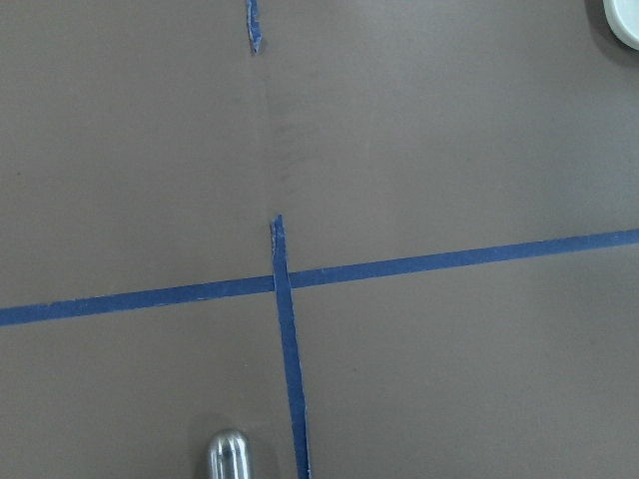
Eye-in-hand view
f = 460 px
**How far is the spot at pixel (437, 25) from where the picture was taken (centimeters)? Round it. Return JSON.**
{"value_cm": 32}

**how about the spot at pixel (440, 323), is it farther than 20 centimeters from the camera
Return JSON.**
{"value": true}

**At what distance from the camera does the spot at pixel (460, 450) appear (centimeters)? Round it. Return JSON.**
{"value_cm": 29}

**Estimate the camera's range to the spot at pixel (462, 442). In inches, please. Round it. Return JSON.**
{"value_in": 11}

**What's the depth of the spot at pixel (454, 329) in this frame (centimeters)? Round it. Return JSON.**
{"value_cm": 30}

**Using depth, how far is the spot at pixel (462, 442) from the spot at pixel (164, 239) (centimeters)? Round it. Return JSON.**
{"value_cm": 22}

